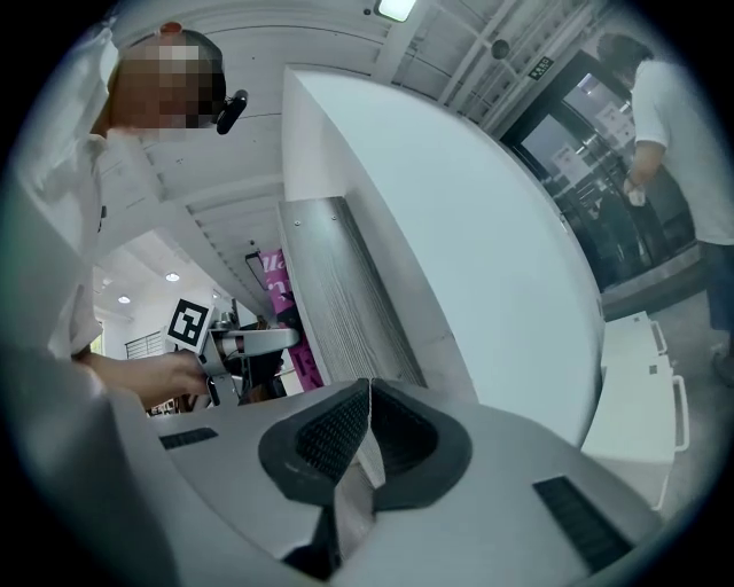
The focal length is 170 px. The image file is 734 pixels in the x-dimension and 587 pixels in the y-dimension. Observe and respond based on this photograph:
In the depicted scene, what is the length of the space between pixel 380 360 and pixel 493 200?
1.304ft

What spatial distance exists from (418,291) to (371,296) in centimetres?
7.6

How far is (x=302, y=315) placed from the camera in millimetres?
217

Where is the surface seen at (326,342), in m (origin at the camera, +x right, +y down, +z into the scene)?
(-0.055, 0.063, 0.212)

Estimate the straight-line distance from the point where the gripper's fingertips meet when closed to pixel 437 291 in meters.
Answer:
0.118

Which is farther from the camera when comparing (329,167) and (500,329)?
(329,167)

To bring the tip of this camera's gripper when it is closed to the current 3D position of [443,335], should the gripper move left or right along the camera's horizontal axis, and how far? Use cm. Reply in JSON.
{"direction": "right", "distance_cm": 8.8}

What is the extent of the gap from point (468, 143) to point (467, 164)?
25.6 cm

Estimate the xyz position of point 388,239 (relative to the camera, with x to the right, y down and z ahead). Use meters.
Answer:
(0.025, -0.072, 0.225)

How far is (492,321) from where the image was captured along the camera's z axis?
180 mm

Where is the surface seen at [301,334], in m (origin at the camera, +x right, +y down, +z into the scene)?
(-0.100, 0.061, 0.241)

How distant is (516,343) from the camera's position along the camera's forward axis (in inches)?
7.16

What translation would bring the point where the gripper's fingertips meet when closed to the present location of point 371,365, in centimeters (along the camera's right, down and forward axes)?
(0.9, 4.2, 11.0)

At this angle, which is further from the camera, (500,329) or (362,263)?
(362,263)

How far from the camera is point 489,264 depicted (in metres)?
0.213

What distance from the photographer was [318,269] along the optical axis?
24.2 centimetres

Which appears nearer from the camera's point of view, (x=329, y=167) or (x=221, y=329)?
(x=221, y=329)

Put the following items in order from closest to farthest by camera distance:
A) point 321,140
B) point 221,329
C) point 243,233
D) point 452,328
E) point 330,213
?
1. point 452,328
2. point 221,329
3. point 330,213
4. point 321,140
5. point 243,233

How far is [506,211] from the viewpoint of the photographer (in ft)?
1.003

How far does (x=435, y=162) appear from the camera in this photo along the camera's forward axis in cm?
28.3

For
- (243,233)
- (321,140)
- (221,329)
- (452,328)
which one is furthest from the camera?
(243,233)

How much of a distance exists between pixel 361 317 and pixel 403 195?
0.578 ft

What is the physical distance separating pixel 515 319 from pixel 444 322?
0.124 meters

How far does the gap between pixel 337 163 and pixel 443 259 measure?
0.287m

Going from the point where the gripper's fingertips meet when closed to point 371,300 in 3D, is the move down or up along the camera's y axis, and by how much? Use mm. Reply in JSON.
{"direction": "up", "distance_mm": 41}

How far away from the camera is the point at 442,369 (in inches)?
7.62

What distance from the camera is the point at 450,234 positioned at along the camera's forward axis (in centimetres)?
20.9
